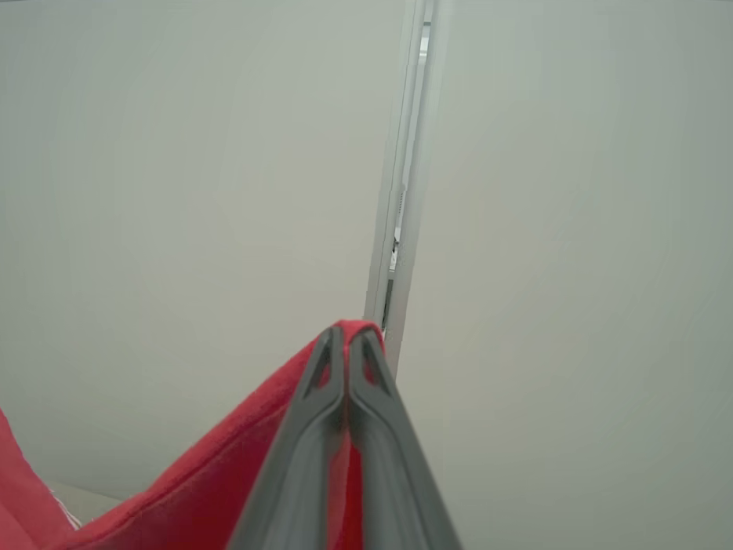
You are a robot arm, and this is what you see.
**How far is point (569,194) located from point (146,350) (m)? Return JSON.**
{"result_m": 0.840}

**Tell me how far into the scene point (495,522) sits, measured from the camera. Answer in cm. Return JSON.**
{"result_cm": 68.6}

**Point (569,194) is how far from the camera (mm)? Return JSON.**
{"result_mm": 645}

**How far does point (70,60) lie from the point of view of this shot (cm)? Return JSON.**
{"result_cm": 74.8}

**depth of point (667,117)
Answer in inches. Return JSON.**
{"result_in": 24.2}

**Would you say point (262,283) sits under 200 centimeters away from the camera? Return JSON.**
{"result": true}

